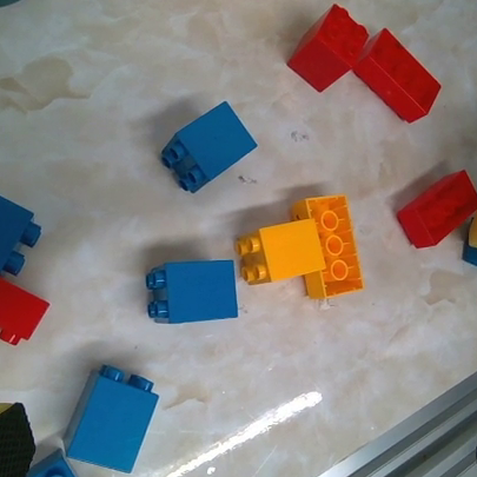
[request] Turn this picture upside down. Is the small blue brick at (213,141) then on the right or left of the yellow brick at (342,277)?
[reply] right
[request] Starting at the yellow brick at (342,277) and applying the offset to the small blue brick at (213,141) twice, on which side of the small blue brick at (213,141) do you land, right or left?
[reply] left
